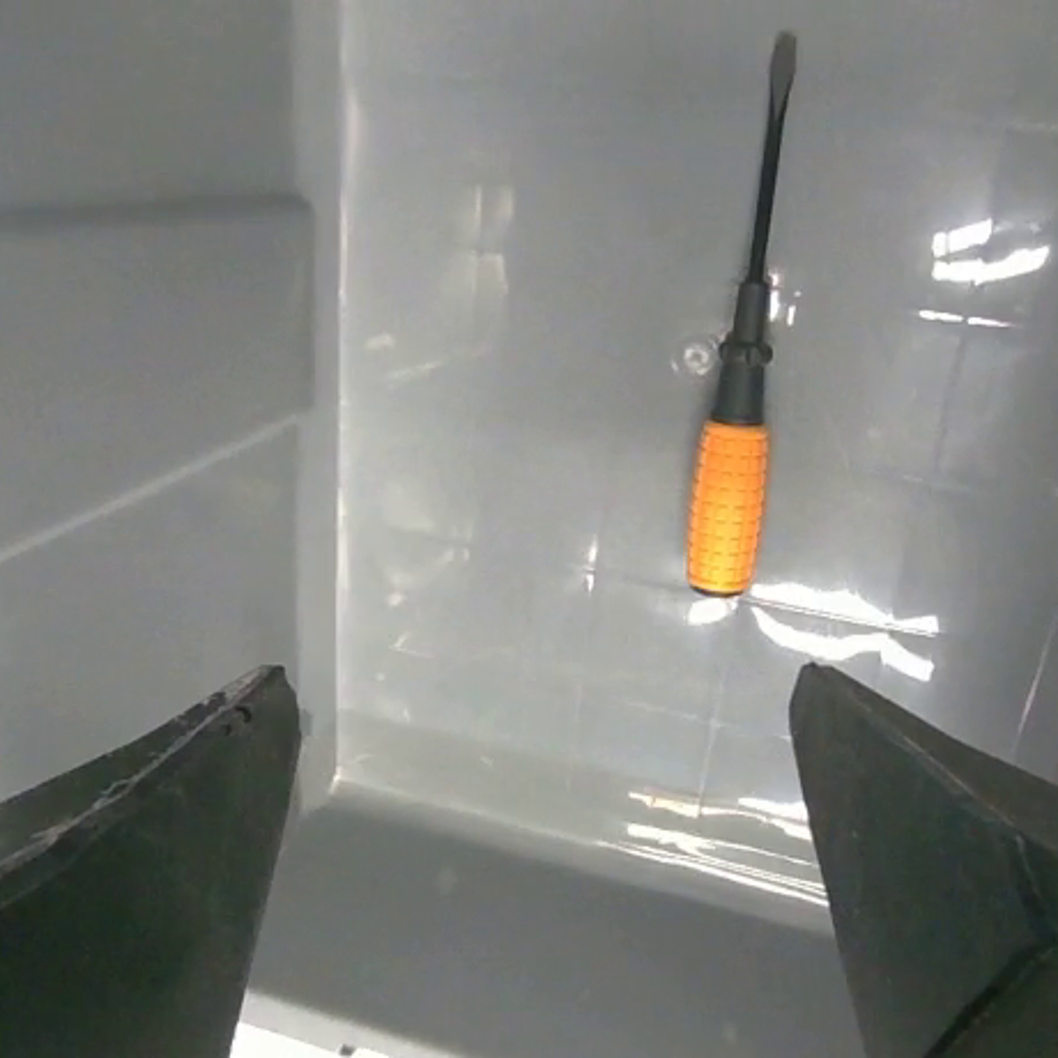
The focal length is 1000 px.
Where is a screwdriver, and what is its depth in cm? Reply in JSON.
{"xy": [753, 325], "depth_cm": 29.8}
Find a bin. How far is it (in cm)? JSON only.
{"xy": [109, 461], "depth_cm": 24.8}
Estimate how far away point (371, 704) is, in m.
0.40
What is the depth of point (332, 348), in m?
0.34
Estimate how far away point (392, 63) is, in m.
0.31
